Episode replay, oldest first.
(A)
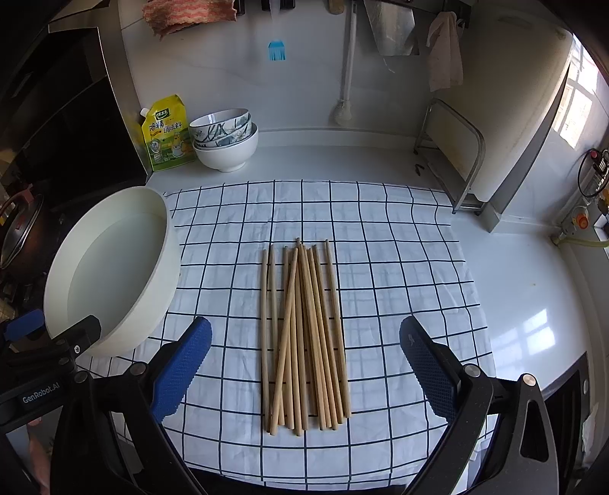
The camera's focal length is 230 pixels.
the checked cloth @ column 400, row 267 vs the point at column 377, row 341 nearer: the point at column 377, row 341
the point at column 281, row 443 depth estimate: 19.1 centimetres
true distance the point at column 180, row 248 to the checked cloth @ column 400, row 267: 33.6 centimetres
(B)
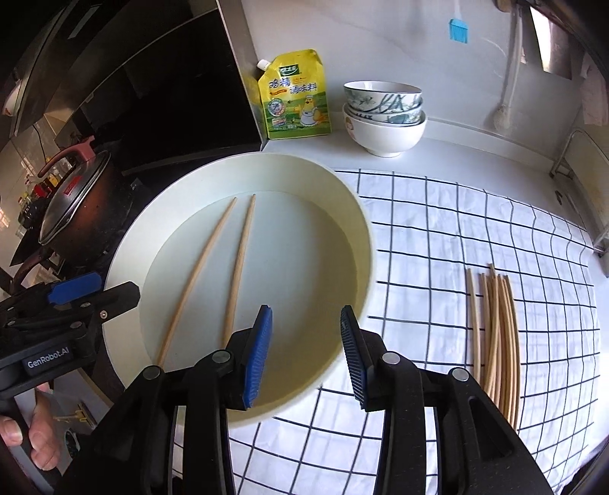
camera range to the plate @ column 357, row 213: 19.2 centimetres
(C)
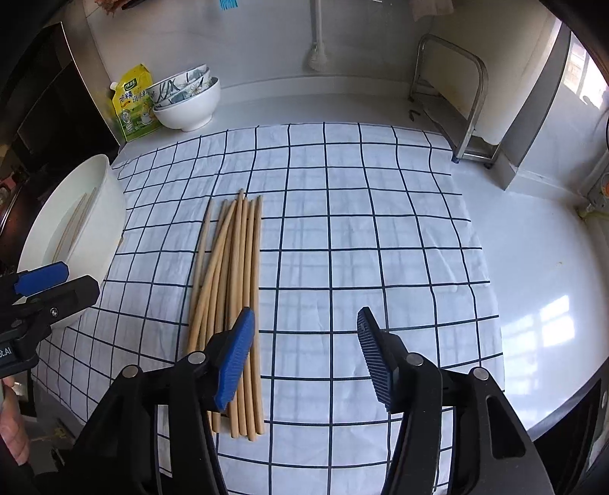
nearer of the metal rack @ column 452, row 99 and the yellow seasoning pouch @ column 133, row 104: the metal rack
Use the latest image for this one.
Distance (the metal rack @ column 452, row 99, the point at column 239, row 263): 37.3 centimetres
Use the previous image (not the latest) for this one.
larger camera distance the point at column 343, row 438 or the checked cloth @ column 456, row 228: the checked cloth @ column 456, row 228
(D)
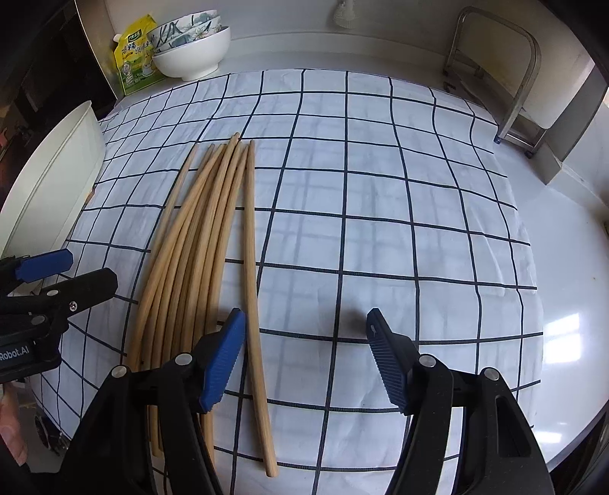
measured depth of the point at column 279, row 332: 12.2 centimetres
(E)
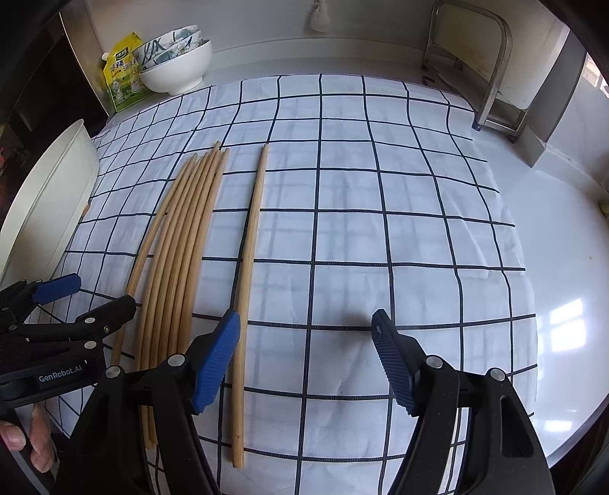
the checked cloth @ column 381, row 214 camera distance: 15.1 centimetres
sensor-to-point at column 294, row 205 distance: 15.9 centimetres
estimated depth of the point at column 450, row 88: 21.8 centimetres
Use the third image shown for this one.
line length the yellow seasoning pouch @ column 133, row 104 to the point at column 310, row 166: 46.4 centimetres
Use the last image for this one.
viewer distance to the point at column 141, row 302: 13.5 centimetres
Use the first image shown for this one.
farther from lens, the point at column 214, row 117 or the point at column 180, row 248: the point at column 214, row 117
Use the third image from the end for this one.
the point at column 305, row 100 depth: 37.2 centimetres
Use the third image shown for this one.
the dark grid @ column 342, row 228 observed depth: 22.8 centimetres
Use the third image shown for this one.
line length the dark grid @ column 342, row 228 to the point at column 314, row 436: 19.0 centimetres
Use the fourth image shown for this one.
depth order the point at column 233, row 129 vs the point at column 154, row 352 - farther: the point at column 233, row 129
